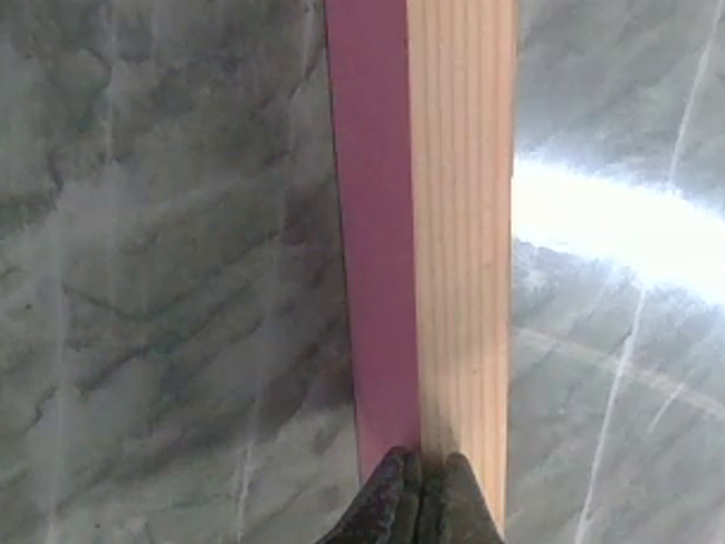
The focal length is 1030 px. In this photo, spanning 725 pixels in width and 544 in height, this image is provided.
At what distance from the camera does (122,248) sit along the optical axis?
13.2cm

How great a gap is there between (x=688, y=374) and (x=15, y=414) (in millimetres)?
130

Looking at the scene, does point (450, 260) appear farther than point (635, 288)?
No

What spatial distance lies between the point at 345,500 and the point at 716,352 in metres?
0.09

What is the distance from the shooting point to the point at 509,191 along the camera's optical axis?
0.422 ft

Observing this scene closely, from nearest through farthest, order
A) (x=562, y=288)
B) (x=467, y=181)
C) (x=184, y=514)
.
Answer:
(x=467, y=181) → (x=184, y=514) → (x=562, y=288)

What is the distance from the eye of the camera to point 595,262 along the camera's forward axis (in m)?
0.18

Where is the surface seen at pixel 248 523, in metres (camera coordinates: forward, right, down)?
(0.161, -0.017, 0.040)

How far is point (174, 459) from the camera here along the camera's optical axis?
149 mm

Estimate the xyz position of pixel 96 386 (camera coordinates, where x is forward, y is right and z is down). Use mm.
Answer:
(138, -34, 15)

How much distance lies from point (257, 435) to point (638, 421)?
8.6 cm

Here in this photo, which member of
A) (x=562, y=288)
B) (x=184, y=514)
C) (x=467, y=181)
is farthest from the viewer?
(x=562, y=288)

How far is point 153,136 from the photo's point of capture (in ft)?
0.42

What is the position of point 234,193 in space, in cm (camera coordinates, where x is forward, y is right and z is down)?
(13.6, -1.6, -1.0)

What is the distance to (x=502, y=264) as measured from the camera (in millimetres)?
134

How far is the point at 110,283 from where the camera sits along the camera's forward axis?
0.13 m

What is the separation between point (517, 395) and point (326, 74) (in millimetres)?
72

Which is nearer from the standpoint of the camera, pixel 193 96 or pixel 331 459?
pixel 193 96

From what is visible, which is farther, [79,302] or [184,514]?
[184,514]

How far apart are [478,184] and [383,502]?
0.04 m

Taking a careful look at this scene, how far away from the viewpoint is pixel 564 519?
202 mm

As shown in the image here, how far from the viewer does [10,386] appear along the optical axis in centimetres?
13.2

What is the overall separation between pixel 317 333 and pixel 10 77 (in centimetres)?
5.6
